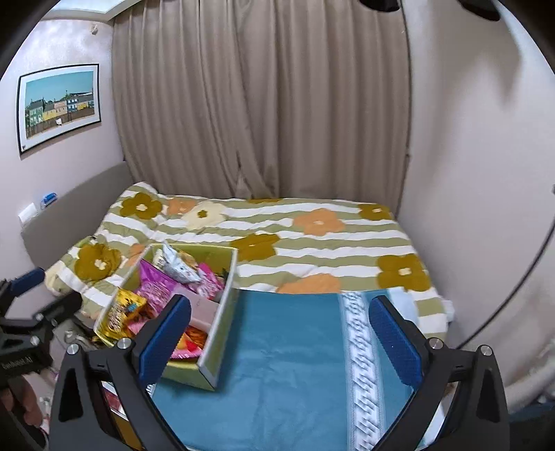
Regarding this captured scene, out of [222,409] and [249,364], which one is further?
[249,364]

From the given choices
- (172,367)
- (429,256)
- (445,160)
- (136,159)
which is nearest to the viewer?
(172,367)

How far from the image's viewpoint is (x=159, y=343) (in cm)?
7.9

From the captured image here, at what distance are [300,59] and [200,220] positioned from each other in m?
1.145

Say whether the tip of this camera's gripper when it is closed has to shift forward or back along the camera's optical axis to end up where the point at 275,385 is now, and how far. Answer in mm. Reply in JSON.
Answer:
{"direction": "forward", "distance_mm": 196}

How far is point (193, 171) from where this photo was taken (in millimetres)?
1413

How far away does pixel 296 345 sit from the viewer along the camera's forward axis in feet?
1.295

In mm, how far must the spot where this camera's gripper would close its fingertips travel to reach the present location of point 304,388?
311

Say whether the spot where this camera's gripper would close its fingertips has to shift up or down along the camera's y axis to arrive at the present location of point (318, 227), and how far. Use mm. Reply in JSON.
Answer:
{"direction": "up", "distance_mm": 85}

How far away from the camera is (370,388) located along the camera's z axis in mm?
296

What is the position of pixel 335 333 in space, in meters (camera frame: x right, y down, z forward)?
(0.123, 0.208, 0.411)

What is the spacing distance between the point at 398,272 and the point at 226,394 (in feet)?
2.476

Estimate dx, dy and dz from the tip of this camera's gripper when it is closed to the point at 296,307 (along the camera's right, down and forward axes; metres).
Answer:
(0.043, 0.130, 0.350)

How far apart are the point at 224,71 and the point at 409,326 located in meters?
1.459

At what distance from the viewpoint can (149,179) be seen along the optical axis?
1412 mm

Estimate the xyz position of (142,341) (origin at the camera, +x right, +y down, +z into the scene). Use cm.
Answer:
(-6.0, 4.7, 7.2)

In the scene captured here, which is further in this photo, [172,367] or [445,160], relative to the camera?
[445,160]

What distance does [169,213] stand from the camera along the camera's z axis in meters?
1.199

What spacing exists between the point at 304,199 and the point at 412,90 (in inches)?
40.73

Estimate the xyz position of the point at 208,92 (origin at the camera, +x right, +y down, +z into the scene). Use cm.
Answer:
(-43.3, -90.4, 106.4)

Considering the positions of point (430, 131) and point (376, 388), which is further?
point (430, 131)

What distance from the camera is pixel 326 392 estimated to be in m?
0.306

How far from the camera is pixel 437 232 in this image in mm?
878

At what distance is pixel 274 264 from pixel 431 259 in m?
0.834

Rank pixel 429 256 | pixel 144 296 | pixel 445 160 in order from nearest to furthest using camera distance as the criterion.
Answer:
pixel 144 296
pixel 445 160
pixel 429 256

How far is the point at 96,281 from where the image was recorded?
0.705 m

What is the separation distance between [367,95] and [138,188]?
1630mm
